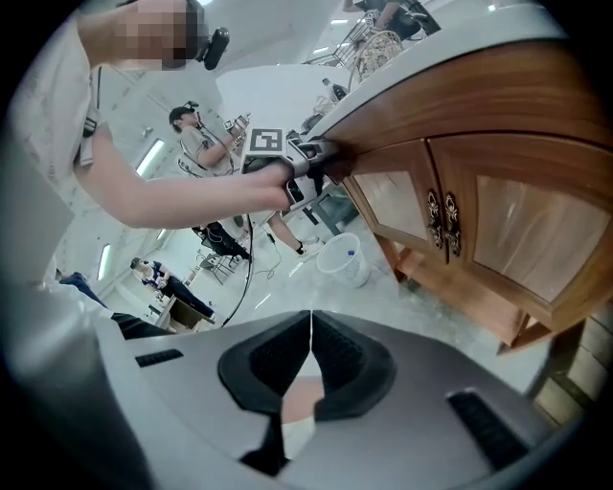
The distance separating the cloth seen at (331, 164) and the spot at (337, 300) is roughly 82 cm.
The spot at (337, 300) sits 88 cm from the camera.
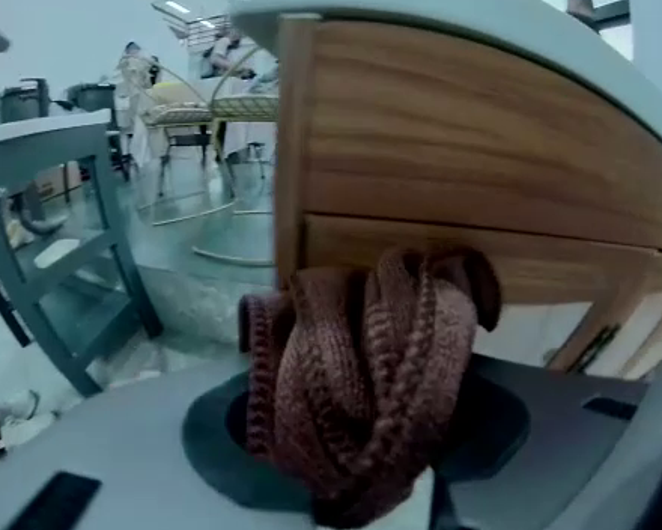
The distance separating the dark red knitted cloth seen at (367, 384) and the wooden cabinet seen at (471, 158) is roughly 11 cm.
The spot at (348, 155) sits 10 cm from the camera.
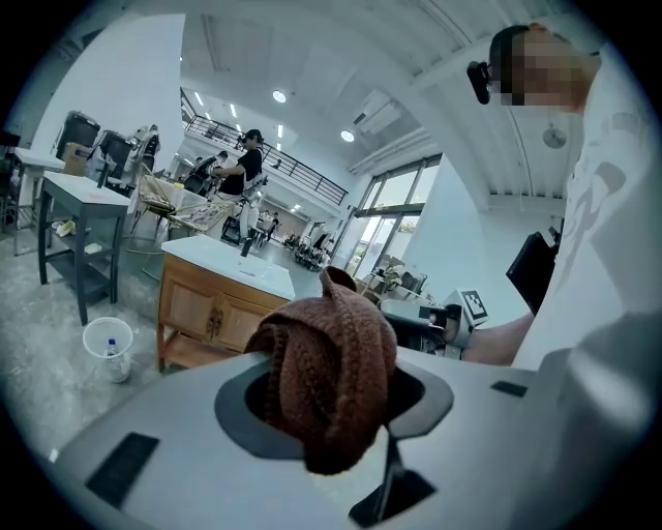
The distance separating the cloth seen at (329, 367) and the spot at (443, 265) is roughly 260 cm.
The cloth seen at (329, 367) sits 7 cm from the camera.
